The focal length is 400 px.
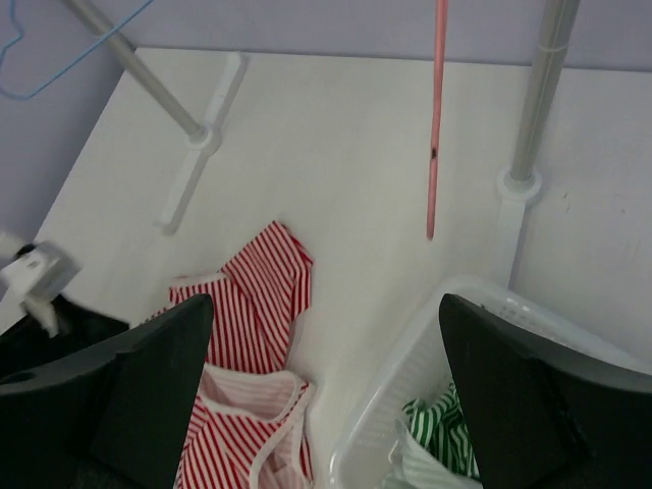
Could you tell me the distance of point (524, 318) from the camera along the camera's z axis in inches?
15.68

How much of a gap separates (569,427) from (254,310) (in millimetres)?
523

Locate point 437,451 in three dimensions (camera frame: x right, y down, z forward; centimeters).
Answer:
(10.5, 19.9, 38.8)

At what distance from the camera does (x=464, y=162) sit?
1.874 feet

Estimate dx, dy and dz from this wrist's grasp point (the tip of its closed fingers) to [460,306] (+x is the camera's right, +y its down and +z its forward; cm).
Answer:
(4.3, -0.1, -2.4)

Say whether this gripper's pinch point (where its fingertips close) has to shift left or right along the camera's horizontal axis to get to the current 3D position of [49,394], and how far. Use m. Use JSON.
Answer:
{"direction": "left", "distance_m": 0.042}

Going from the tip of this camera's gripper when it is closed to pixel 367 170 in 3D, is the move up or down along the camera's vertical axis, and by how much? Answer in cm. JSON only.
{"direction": "up", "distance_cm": 13.9}

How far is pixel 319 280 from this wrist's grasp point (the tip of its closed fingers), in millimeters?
423

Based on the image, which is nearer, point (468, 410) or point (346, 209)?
point (468, 410)

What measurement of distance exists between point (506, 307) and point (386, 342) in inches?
6.62

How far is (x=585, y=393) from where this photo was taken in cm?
6.5

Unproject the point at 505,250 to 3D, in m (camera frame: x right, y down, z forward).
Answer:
(0.221, 0.001, 0.499)

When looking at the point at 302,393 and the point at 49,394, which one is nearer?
the point at 49,394

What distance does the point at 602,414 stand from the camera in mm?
61

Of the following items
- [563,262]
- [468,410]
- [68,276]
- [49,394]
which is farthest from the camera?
[563,262]

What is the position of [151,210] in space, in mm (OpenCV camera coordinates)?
(-316, -68, 701)

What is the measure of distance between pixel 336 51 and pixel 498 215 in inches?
15.97

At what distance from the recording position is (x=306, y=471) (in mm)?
485

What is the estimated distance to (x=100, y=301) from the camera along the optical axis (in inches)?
26.20

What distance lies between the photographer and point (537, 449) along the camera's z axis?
0.262 ft

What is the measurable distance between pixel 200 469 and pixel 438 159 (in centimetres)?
52.3

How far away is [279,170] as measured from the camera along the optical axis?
0.654 meters

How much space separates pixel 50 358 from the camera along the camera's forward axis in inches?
14.14

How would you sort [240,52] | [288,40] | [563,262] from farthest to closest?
[240,52], [288,40], [563,262]

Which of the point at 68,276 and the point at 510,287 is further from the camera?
the point at 510,287

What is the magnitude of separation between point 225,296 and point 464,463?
0.368 m

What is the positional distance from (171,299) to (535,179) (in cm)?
54.0
